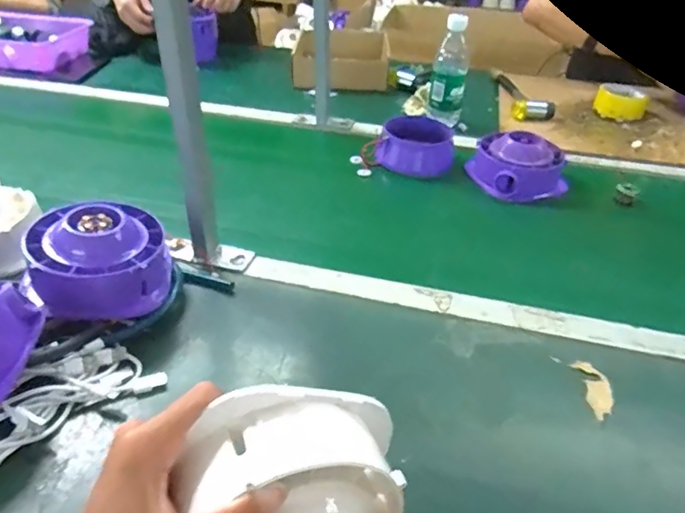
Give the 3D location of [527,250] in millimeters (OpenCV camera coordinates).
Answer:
(263, -8, 770)

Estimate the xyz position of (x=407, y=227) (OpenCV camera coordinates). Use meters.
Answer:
(0.095, -0.042, 0.789)

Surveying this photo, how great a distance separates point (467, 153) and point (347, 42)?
0.510m

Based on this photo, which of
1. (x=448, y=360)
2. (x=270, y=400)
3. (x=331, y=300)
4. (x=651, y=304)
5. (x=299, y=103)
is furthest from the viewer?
(x=299, y=103)

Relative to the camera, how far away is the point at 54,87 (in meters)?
1.074

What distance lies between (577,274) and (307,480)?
0.590 metres

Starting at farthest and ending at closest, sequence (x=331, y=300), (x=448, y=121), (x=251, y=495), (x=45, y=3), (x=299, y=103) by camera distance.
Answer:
1. (x=45, y=3)
2. (x=299, y=103)
3. (x=448, y=121)
4. (x=331, y=300)
5. (x=251, y=495)

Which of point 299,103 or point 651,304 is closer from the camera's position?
point 651,304

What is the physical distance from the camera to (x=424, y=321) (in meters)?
0.564

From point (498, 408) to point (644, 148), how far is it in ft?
2.076

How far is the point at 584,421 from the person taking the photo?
472 mm

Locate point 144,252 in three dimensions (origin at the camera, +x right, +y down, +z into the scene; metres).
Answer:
(-0.197, -0.004, 0.537)

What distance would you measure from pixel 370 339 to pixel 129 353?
0.757ft

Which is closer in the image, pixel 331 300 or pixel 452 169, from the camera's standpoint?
pixel 331 300

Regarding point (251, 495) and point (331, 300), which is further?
point (331, 300)

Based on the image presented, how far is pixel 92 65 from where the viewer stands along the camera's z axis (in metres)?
1.268

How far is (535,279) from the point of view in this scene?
2.442ft

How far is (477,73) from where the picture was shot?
120.6 cm

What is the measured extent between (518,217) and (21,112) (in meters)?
0.914

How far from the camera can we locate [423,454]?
1.432ft

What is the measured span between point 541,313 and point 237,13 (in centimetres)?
101.2

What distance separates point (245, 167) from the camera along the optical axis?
77.5 cm

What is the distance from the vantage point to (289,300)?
0.587 m
